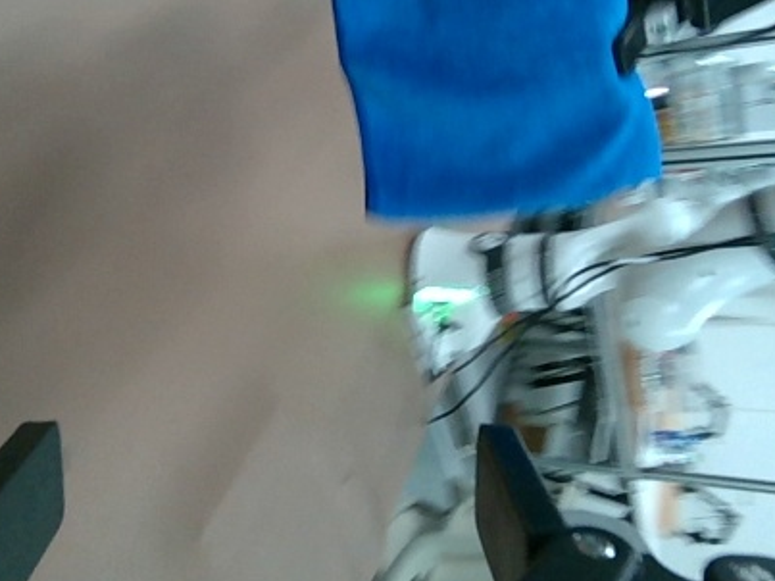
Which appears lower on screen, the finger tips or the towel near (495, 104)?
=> the finger tips
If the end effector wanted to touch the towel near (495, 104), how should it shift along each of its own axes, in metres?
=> right by 0.101 metres, then up by 0.087 metres, then forward by 0.222 metres
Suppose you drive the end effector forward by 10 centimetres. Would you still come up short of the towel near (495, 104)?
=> yes
